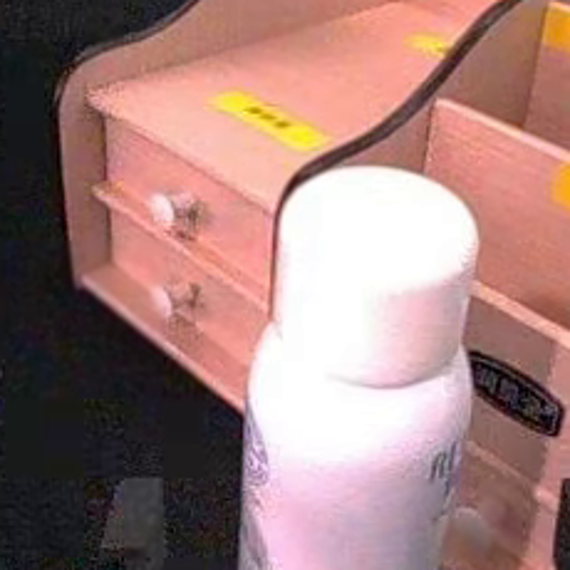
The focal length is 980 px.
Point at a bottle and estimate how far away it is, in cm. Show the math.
Location: (358, 397)
Endpoints: (247, 441), (460, 452)
Size in pixels = √((460 - 247)² + (452 - 441)²) = 213 px
True size ≈ 4.0 cm
Depth = focal length × true size / size in pixels = 980 × 4.0 / 213 = 18.4 cm
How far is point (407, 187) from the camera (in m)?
0.181
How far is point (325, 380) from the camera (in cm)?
17.3
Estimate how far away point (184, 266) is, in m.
0.347
